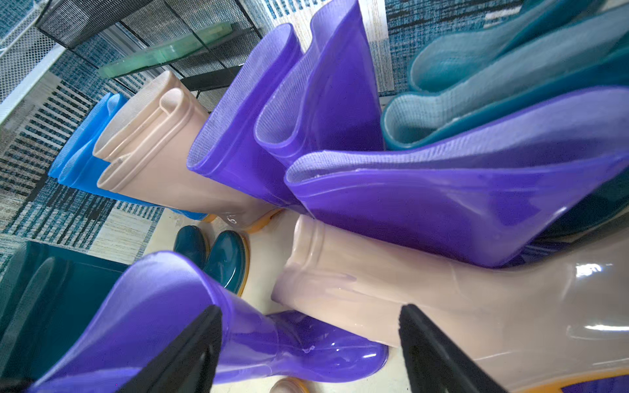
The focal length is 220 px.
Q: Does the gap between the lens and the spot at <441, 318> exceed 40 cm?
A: No
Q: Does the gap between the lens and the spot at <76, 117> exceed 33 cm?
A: Yes
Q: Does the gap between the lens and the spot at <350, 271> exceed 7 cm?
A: Yes
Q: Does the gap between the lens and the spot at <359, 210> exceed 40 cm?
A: No
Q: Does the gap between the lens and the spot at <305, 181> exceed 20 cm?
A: No
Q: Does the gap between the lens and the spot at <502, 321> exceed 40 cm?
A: No
